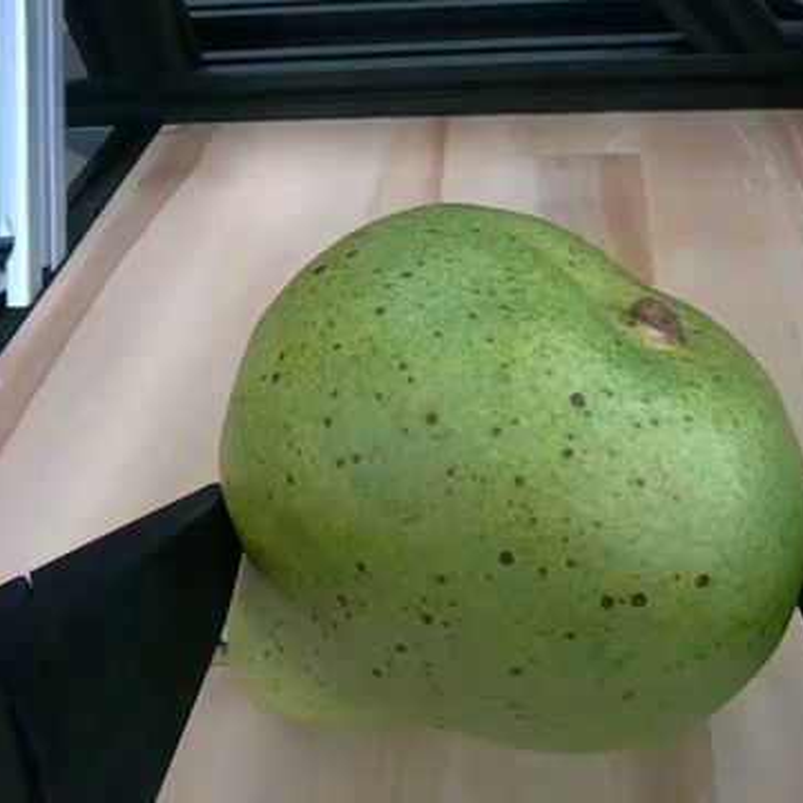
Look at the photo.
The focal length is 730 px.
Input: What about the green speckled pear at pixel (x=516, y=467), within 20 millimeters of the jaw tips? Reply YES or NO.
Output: NO
